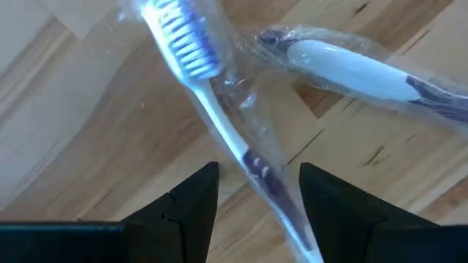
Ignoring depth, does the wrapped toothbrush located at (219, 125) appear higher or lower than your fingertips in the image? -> In the image, the wrapped toothbrush located at (219, 125) appears higher than the fingertips.
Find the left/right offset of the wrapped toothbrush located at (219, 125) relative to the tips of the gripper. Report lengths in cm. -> That's 1.8 cm to the left.
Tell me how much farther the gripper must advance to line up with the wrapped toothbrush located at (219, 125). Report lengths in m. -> Estimated 0.011 m.
